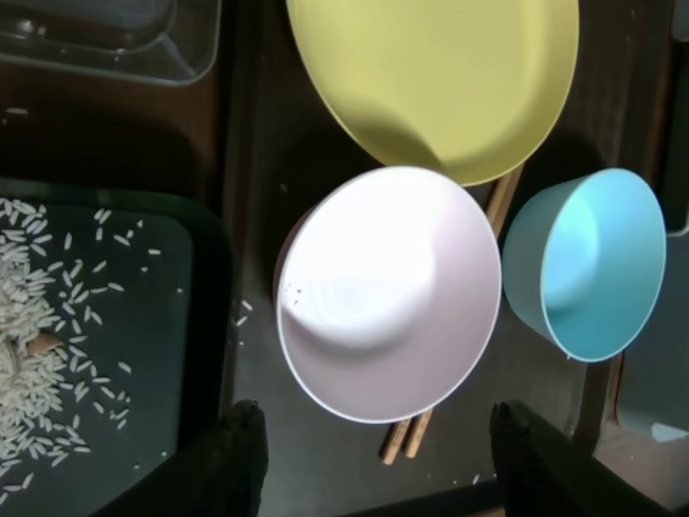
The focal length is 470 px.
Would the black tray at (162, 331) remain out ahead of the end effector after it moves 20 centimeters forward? Nope
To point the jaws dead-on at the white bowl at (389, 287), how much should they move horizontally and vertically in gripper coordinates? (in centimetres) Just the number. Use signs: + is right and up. 1, -6
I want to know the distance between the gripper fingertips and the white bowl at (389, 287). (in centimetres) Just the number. 17
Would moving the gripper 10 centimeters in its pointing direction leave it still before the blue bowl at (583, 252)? Yep
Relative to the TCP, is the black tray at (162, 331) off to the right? Nope
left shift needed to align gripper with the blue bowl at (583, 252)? Nope
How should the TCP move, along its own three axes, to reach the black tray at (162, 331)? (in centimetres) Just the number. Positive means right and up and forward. -10, -5, 10
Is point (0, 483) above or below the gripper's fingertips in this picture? Below
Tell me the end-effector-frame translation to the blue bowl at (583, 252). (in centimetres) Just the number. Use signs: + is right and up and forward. 15, -7, 23
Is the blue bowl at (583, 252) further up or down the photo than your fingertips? Up
